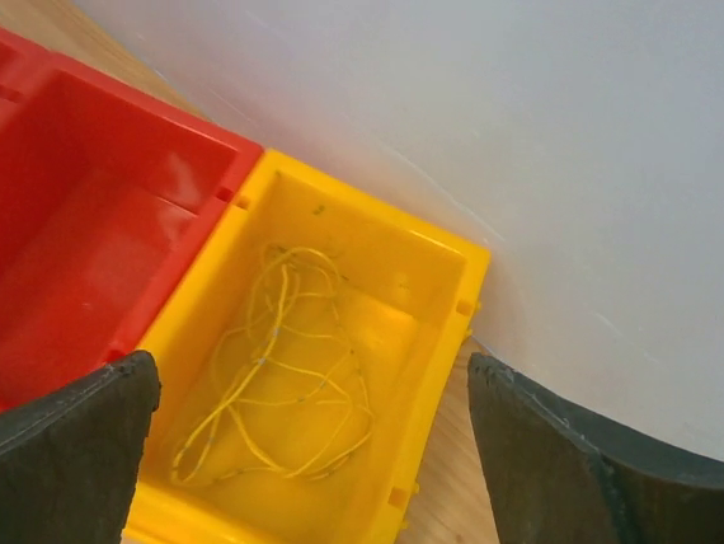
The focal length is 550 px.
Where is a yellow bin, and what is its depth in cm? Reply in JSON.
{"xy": [306, 333], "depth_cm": 30.6}
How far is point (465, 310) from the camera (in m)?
0.24
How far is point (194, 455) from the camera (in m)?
0.27
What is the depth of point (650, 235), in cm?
20.2
